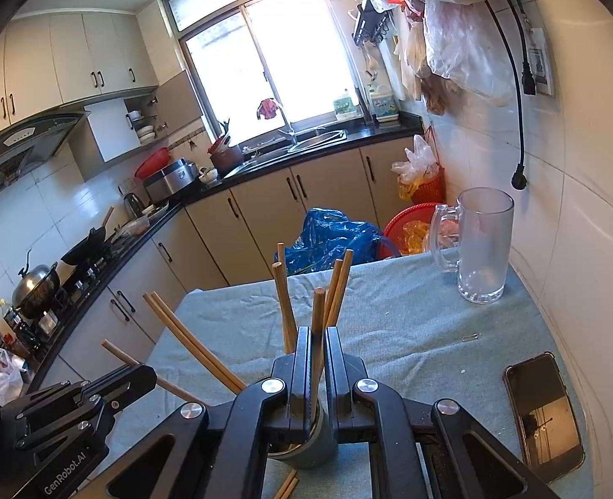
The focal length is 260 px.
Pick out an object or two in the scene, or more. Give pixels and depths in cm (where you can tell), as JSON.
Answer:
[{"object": "wooden chopstick", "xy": [318, 313], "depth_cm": 13.1}, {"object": "phone", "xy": [545, 410]}, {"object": "holder", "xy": [314, 449], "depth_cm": 18.1}, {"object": "glass mug", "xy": [483, 245]}]

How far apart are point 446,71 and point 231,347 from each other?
0.66m

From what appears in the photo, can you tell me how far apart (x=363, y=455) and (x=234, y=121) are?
207.3cm

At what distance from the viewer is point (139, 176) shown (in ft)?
5.33

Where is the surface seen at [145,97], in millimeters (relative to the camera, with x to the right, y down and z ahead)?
(-1287, -1238, 1533)

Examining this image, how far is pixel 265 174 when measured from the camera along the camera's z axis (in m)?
1.33

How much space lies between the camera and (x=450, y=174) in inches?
34.93

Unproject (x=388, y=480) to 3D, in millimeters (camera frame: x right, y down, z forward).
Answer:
(18, 51, 38)

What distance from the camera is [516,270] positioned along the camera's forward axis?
504 mm

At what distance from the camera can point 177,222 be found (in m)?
1.41

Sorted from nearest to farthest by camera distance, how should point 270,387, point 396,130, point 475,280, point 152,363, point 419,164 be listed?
point 270,387, point 475,280, point 152,363, point 419,164, point 396,130

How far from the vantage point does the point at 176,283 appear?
51.61 inches

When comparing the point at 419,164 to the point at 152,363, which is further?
the point at 419,164

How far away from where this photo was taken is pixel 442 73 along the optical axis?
1.256 feet

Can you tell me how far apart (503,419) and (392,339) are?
0.19 m

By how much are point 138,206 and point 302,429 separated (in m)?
1.92

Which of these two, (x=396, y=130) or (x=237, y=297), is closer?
(x=237, y=297)

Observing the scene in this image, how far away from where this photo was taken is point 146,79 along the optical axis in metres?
1.37
